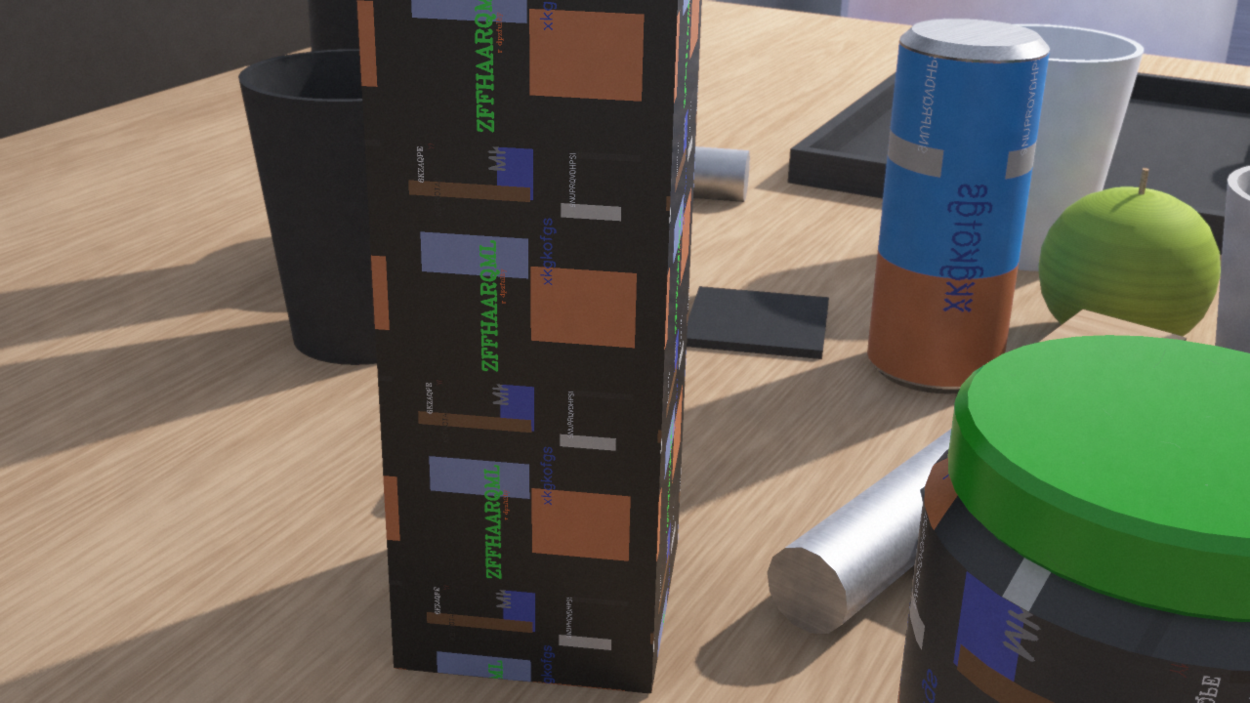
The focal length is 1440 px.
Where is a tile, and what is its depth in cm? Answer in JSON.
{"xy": [758, 322], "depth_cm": 60.0}
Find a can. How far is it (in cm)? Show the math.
Pixel: (954, 198)
Endpoints: (925, 390), (978, 19)
Span in the image = √((978 - 925)² + (390 - 19)²) = 375 px
Physical span ≈ 13.9 cm
Depth = focal length · physical span / span in the image = 1440 · 13.9 / 375 = 53.4 cm
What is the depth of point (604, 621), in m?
0.37
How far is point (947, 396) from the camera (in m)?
0.55
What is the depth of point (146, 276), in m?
0.64
